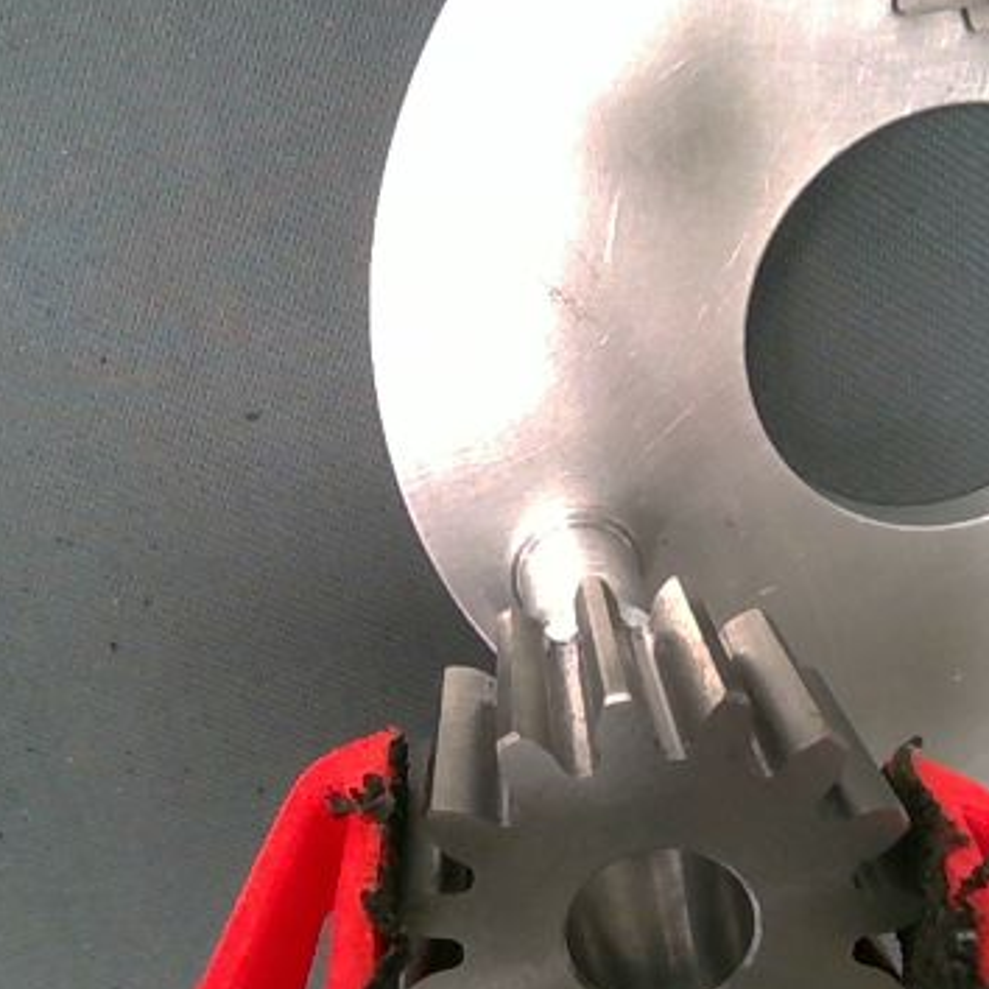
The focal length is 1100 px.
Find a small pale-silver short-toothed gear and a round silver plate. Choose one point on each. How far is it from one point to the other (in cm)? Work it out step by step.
Small pale-silver short-toothed gear: pixel (660, 822), depth ≈ 8.1 cm
Round silver plate: pixel (652, 60), depth ≈ 11.6 cm
Offset in the image plane ≈ 7.1 cm
Depth offset = 11.6 - 8.1 = 3.5 cm
Total distance = sqrt(offset in the image plane^2 + depth offset^2) = sqrt(7.1^2 + 3.5^2) = 7.9 cm
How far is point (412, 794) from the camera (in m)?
0.088
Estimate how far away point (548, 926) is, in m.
0.083
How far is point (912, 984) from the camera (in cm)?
8.6
